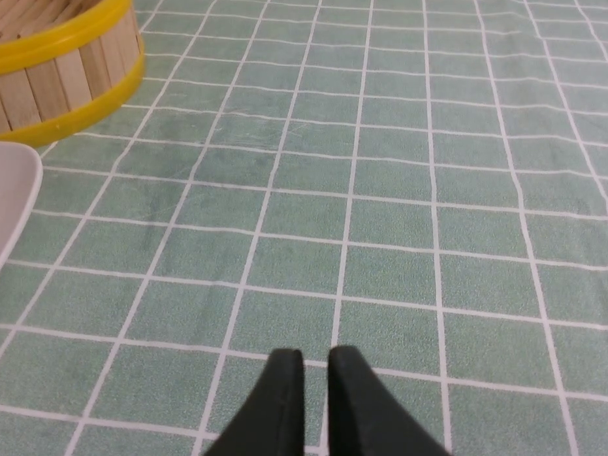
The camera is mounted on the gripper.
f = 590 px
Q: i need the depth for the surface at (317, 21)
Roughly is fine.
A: 0.51 m
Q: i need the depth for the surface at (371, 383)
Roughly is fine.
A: 0.09 m
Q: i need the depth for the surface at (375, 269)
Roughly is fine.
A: 0.30 m
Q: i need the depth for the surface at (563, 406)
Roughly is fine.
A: 0.24 m
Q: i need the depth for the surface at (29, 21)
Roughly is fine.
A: 0.44 m
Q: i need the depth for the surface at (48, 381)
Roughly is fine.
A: 0.24 m
